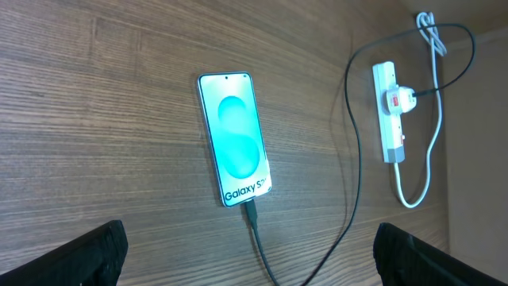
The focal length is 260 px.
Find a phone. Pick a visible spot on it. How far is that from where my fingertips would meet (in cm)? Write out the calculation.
Where the fingertips would meet: pixel (252, 234), depth ~ 9.5 cm
Phone: pixel (226, 87), depth ~ 28.5 cm
Forward = object depth - fingertip depth = 28.5 - 9.5 = 19.0 cm
Right of the fingertips ~ -3.0 cm
Down from the fingertips ~ -9.6 cm
Distance = sqrt(forward**2 + right**2 + down**2) = sqrt(19.0**2 + (-3.0)**2 + (-9.6)**2) = 21.5 cm
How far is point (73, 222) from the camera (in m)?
0.199
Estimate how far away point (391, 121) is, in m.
0.511
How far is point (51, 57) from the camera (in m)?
0.196
